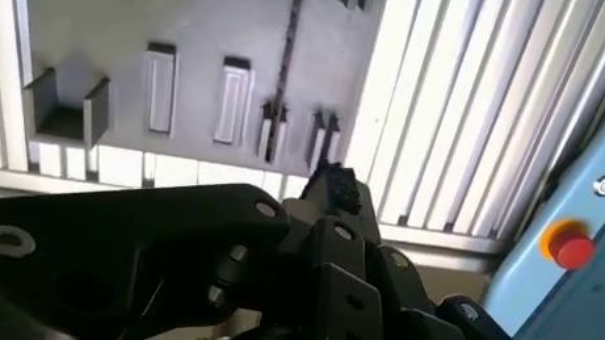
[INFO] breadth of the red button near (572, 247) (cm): 3
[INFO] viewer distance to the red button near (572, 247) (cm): 37
